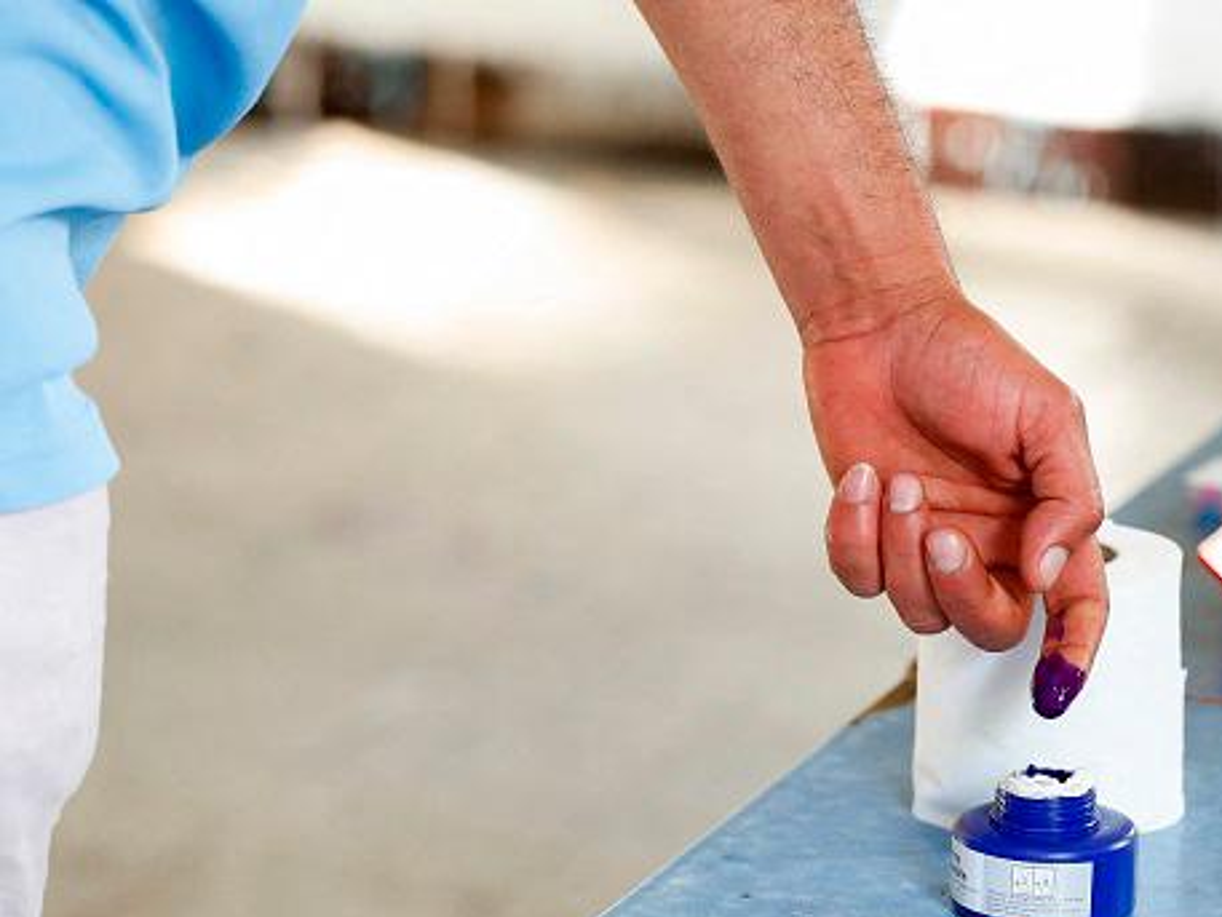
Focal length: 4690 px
Range to point 961,375 in feet?

6.2ft

distance the blue ink bottle seen at 1044,856 and point 961,375
Measure in feet.

0.8ft

How far off is the blue ink bottle seen at 1044,856 from whoever took this picture in feet?

5.7ft

Measure the straight-line distance from point 28,562 to point 915,327. Measure in feet.

1.3ft

Need depth of point 20,46 from the camera. Measure in feet.

5.5ft

Point 915,327 — depth in feet?

6.3ft

Quick one: depth of point 28,562 in feet?

5.6ft

